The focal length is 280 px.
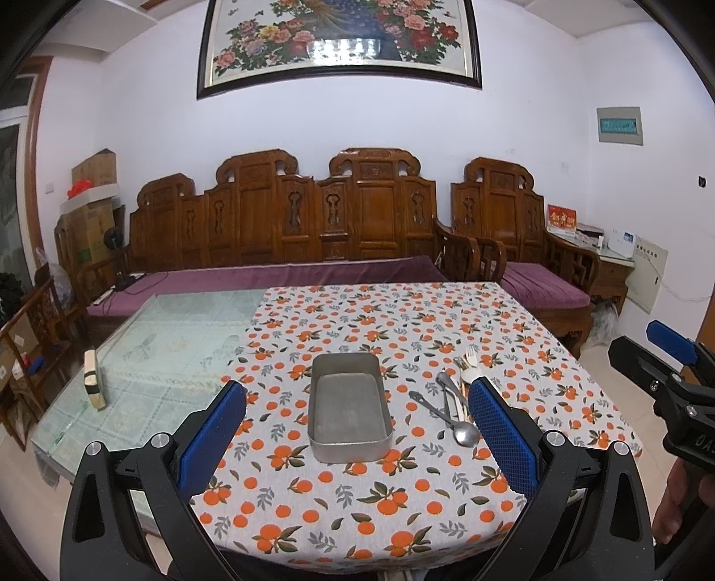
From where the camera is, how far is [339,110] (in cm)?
130.5

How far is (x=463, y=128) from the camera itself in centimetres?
134.5

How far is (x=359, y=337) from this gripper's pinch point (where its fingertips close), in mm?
536

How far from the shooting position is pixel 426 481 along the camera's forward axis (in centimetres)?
32.4

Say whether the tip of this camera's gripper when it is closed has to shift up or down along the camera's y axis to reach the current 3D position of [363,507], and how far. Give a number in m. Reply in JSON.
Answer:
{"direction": "down", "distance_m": 0.235}

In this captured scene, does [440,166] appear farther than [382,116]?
Yes

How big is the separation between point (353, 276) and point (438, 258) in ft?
1.573

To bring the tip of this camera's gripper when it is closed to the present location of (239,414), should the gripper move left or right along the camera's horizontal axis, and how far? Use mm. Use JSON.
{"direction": "left", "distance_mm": 51}

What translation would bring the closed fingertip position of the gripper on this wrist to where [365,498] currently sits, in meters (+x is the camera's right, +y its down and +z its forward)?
(0.012, 0.230, 0.175)

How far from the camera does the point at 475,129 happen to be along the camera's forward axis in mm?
1342

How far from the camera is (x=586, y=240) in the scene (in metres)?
1.382

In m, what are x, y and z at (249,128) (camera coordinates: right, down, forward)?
(-0.651, -1.064, 1.321)

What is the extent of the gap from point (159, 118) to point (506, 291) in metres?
2.388

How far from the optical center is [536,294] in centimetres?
106.2

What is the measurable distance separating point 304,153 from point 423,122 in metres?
0.733

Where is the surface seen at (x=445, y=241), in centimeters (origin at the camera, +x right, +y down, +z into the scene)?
(45.7, -32.3, 134.5)

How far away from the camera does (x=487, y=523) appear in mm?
246

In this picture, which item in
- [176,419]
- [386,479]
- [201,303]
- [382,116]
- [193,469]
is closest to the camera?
[193,469]

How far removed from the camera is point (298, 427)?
0.423 meters

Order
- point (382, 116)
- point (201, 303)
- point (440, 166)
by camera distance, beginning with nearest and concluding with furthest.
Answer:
point (201, 303) < point (382, 116) < point (440, 166)

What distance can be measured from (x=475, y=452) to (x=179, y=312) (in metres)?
0.917

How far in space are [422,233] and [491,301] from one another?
0.805 metres

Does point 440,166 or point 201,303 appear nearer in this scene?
point 201,303

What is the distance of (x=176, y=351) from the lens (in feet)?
1.977

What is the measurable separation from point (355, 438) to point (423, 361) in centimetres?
24.5

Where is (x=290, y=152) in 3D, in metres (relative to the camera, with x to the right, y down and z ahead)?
(-0.391, -0.892, 1.406)

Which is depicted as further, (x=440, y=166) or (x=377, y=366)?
(x=440, y=166)
